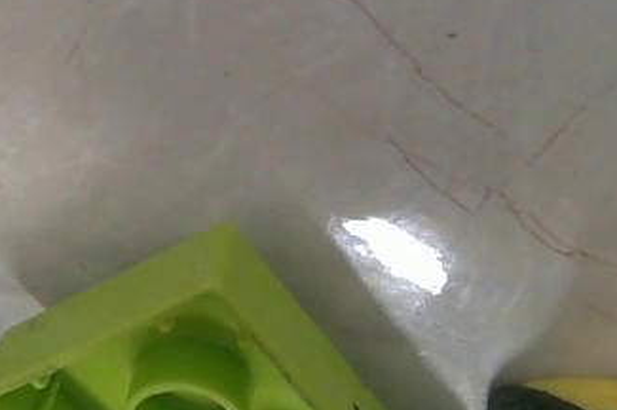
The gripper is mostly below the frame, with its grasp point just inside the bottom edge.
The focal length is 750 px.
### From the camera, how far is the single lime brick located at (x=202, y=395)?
The camera is 8 centimetres from the single lime brick located at (x=202, y=395).

